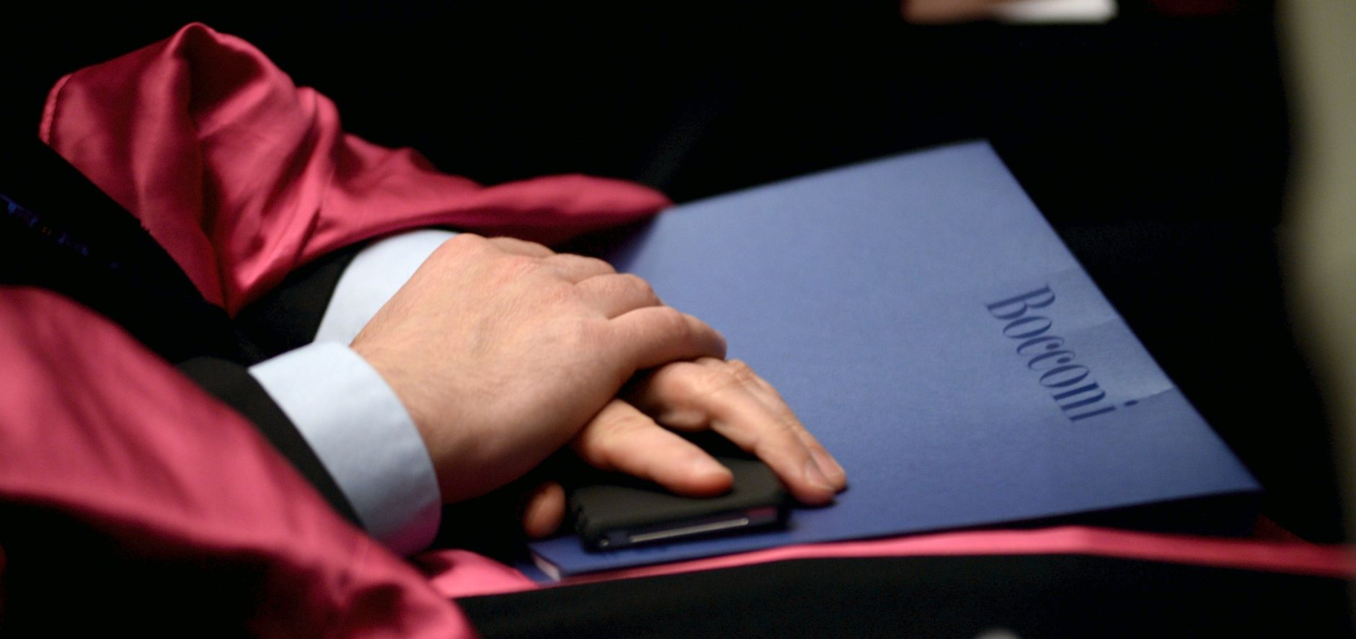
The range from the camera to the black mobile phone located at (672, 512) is 389 mm.
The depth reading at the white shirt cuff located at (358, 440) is 396 mm.
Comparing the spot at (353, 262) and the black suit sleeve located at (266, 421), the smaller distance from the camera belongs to the black suit sleeve located at (266, 421).
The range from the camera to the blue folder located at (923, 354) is 476 mm.
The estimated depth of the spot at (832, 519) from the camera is 400 mm.
